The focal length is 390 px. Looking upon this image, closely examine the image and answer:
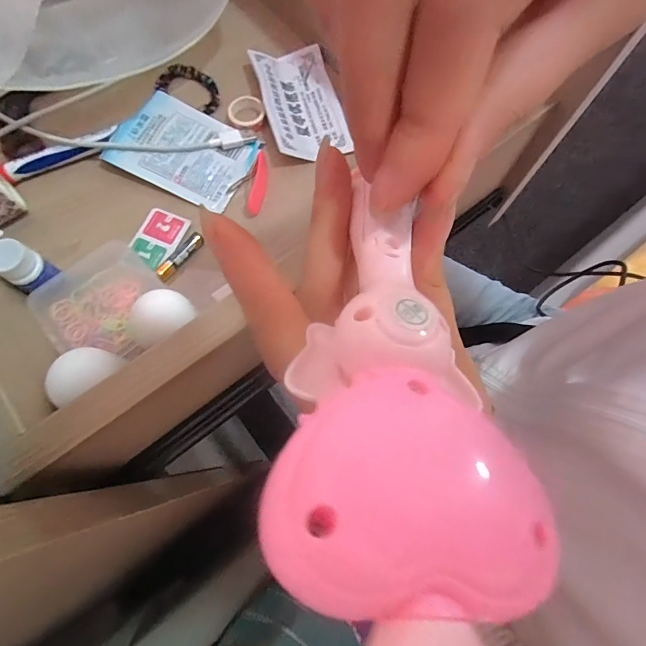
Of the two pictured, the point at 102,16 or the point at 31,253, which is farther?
the point at 102,16

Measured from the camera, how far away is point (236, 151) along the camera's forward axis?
32.1 centimetres

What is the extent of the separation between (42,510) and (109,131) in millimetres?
284

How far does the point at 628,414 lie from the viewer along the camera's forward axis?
0.572 feet

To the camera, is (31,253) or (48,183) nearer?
(31,253)

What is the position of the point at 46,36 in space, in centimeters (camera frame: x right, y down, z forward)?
(-18.8, -19.5, 26.7)

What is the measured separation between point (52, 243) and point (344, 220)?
0.930 ft

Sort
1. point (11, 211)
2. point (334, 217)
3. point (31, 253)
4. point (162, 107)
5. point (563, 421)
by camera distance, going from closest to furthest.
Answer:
point (334, 217) < point (563, 421) < point (31, 253) < point (11, 211) < point (162, 107)

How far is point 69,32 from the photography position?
0.275 metres

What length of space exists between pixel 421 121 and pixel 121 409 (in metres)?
0.163

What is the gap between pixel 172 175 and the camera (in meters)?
0.310

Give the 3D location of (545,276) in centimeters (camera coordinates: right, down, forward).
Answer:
(55.5, -11.7, 98.2)

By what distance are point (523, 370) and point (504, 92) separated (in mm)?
227

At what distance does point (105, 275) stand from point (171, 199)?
77 mm

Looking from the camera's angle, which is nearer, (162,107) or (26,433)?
(26,433)

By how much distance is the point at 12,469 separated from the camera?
161 millimetres

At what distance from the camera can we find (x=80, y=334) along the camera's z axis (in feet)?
0.872

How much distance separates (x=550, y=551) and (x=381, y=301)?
0.178 feet

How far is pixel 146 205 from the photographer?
0.308 meters

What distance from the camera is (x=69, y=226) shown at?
0.306m

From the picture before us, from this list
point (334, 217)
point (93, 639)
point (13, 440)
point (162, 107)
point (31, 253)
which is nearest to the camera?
point (334, 217)

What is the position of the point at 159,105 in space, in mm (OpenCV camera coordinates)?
(-134, -179, 324)

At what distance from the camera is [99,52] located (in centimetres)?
28.7
